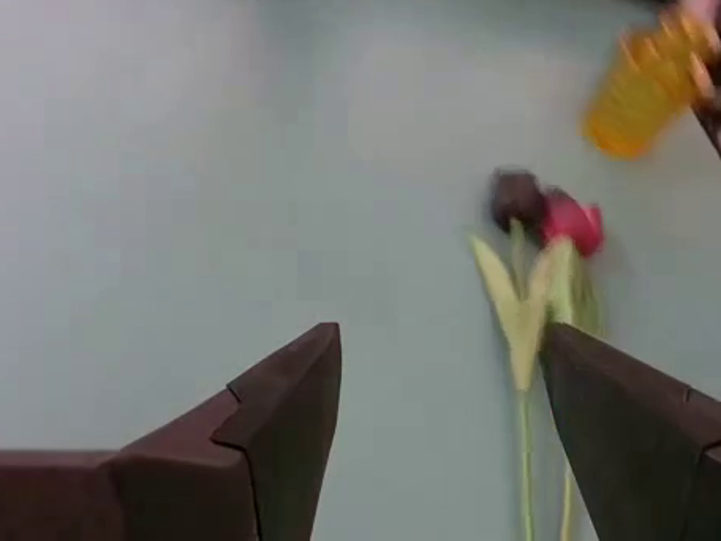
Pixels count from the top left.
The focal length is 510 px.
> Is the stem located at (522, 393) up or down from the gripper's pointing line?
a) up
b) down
b) down
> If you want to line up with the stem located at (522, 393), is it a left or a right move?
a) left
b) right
b) right
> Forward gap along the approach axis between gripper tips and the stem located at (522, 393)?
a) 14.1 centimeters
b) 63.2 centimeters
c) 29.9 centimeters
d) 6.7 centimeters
a) 14.1 centimeters
